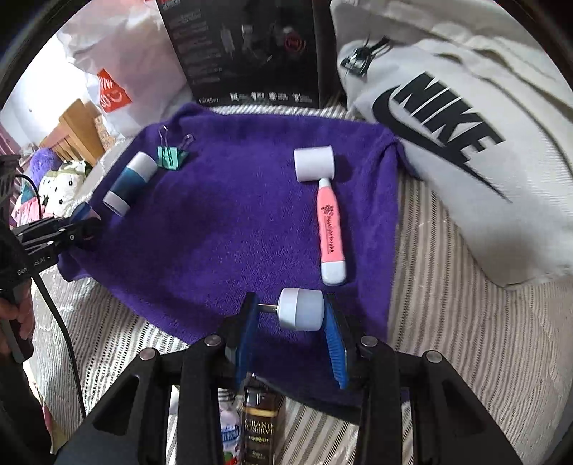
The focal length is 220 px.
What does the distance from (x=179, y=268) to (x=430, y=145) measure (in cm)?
22.6

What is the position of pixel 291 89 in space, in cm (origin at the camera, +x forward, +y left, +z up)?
(23.5, 0.0, 19.9)

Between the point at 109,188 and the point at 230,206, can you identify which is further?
the point at 109,188

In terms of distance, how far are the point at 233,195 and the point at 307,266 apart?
96mm

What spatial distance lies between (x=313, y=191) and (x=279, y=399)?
0.16 meters

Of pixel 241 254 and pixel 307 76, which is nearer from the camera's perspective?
pixel 241 254

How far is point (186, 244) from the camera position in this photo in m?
0.18

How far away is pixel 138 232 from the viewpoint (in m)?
0.19

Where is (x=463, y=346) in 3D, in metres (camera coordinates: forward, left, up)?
(0.115, -0.131, -0.079)

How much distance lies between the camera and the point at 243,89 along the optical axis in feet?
0.82

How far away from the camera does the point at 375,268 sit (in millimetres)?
122

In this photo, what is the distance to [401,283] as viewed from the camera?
0.480ft

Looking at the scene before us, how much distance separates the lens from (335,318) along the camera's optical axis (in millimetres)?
91

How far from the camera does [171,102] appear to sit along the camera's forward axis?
0.27m

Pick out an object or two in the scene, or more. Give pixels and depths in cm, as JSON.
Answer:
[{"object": "pink roller", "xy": [330, 225], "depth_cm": 15.4}]

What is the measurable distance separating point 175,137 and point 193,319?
0.753 ft

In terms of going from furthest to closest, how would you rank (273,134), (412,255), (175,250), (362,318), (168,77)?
(168,77), (273,134), (175,250), (412,255), (362,318)

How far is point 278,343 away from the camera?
0.434 feet
